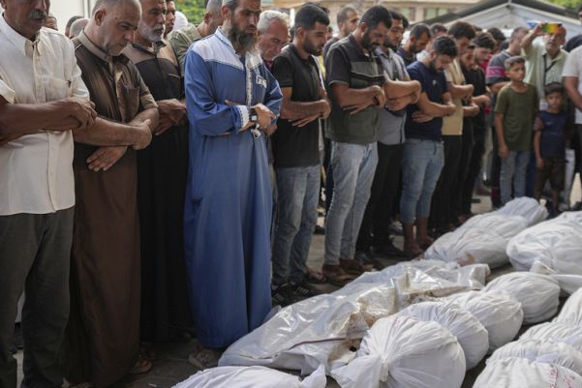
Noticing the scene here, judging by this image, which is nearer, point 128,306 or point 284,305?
point 128,306

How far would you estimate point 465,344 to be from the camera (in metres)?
3.46

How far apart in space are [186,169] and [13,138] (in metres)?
1.33

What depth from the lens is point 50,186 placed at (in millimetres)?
2692

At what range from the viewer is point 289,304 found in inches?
177

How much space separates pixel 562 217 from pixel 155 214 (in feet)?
12.8

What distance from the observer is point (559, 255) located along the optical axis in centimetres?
477

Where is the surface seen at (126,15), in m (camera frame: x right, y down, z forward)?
(-0.81, -0.88, 2.99)

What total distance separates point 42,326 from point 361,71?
300 cm

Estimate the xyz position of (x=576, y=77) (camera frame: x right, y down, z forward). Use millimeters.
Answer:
(3256, -1326, 7007)

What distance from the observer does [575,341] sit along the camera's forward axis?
3.26 metres

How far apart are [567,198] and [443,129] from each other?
248 cm

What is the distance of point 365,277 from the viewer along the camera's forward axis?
4.56m

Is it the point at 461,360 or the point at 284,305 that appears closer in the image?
the point at 461,360

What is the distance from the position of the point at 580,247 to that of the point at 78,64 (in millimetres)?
3914

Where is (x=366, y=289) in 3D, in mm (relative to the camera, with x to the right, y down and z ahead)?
(507, 642, 4164)

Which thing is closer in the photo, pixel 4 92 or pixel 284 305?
pixel 4 92

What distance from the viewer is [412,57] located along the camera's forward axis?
624 cm

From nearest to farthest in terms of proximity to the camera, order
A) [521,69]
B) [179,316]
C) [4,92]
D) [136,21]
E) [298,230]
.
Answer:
[4,92], [136,21], [179,316], [298,230], [521,69]

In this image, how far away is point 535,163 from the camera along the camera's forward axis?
7430 millimetres

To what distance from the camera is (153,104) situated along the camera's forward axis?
11.0 feet

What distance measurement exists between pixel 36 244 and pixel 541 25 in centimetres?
677

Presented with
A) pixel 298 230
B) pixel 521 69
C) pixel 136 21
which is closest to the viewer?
pixel 136 21
